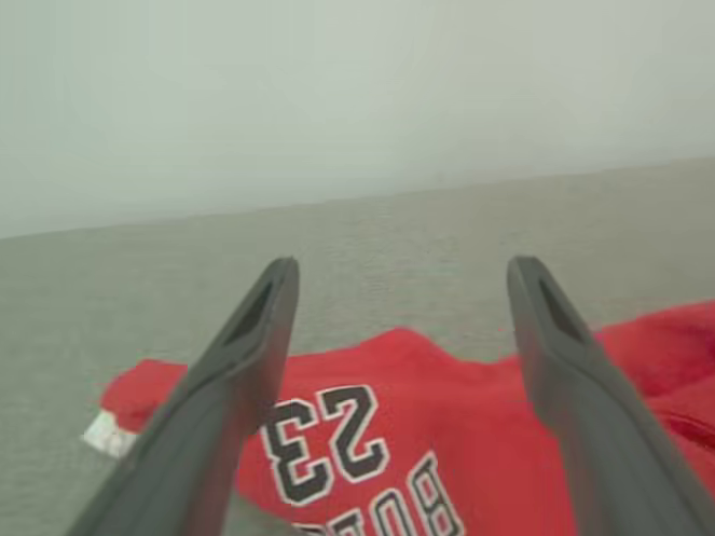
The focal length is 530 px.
Distance of pixel x=651, y=179 from the lens? (in centimetres) Roughly is fine. Leave out the unit. 37
Where along the depth axis is pixel x=642, y=3, counting from the camera? (in centimetres) Roughly is fine. Leave out the unit. 46
Measure the straight-line distance from pixel x=411, y=67 to pixel x=38, y=210. (in centimetres) Roughly is fine. Leave out the unit. 37
What's the camera depth reading for pixel x=411, y=67? (in centimetres) Roughly is fine. Leave out the unit. 47
Is pixel x=317, y=440 more in the foreground than pixel x=307, y=71? Write 1 for yes and 0 for no. 1
What's the camera's distance to pixel x=132, y=191? (in centimetres) Roughly is fine. Leave out the unit. 51
how far between pixel x=317, y=440 and pixel x=642, y=3
(in centimetres) Roughly is fine. Leave out the unit. 50
Say the depth of pixel x=38, y=210. (in centimetres) Roughly is fine. Leave out the unit. 50
